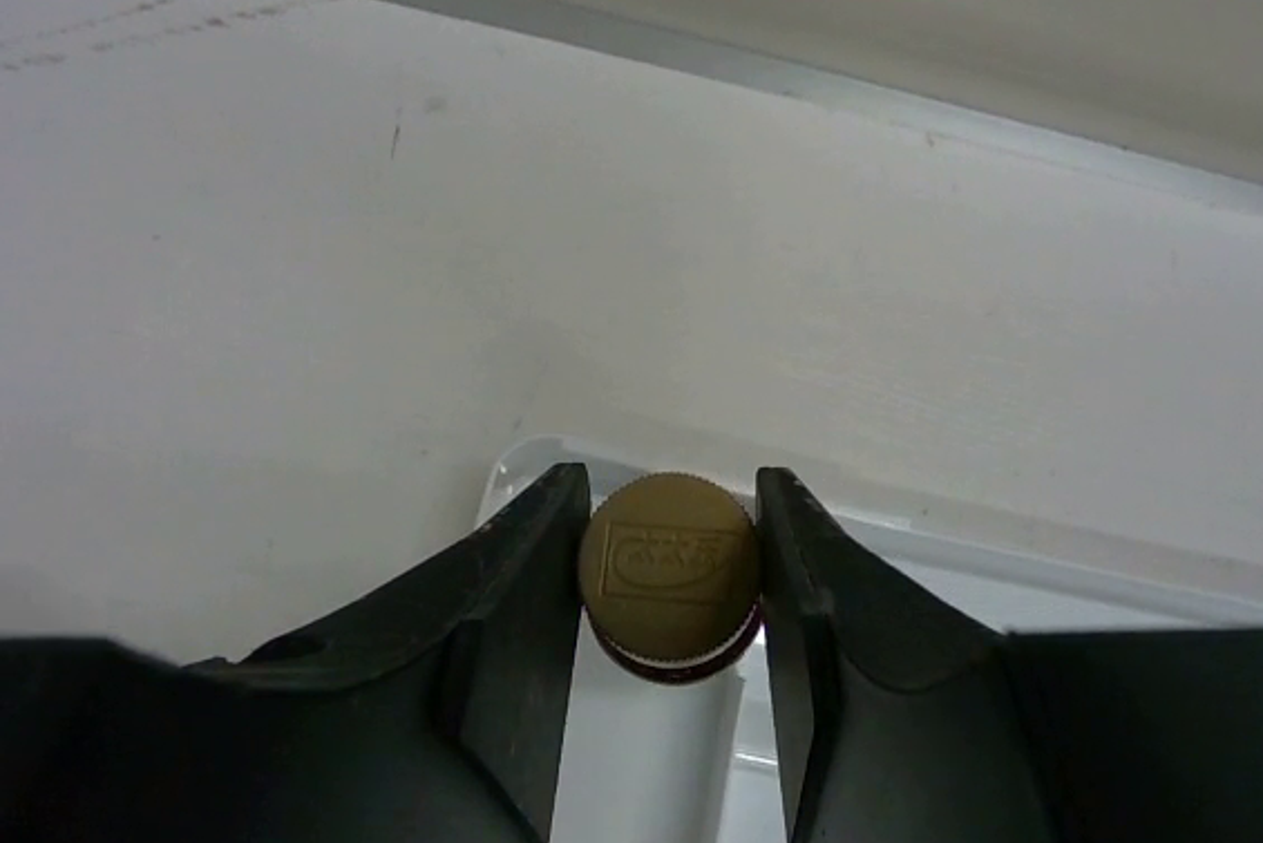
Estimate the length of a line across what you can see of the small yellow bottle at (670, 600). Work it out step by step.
Real size ≈ 3.2 cm
Opposite edges: (670, 472), (670, 683)
Apparent size = 683 − 472 = 211 px
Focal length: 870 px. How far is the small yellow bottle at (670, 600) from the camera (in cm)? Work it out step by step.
Depth = focal length × real size ÷ apparent size = 870 × 3.2 ÷ 211 = 13.2 cm
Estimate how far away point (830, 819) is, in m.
0.06
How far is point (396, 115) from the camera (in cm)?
36.3
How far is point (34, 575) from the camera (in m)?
0.29
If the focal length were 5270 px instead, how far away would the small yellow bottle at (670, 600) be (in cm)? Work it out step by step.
Depth = focal length × real size ÷ apparent size = 5270 × 3.2 ÷ 211 = 79.9 cm
